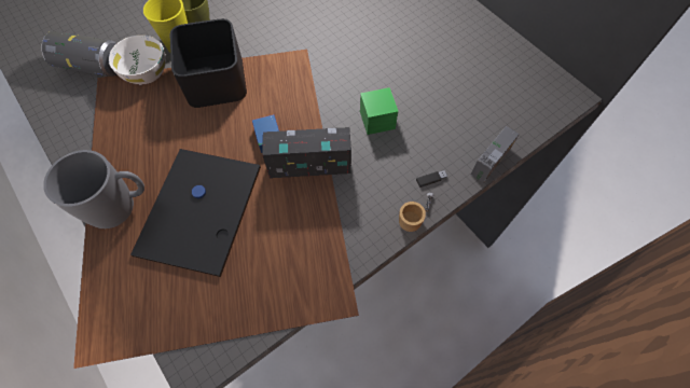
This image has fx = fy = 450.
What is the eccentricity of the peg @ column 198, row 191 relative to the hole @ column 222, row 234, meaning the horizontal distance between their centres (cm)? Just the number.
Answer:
9
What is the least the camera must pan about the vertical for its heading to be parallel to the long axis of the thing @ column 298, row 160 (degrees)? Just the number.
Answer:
87
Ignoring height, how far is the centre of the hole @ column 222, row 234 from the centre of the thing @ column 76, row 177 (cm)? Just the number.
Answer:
20
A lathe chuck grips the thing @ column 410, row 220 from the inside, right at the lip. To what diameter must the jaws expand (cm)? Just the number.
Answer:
3
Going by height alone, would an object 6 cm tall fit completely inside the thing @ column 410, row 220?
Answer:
no
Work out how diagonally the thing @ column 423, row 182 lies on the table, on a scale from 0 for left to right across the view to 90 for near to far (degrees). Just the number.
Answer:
20
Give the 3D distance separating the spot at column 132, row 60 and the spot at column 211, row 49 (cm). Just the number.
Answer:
15
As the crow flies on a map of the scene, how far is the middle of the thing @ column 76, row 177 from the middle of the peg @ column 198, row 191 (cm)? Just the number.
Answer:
15
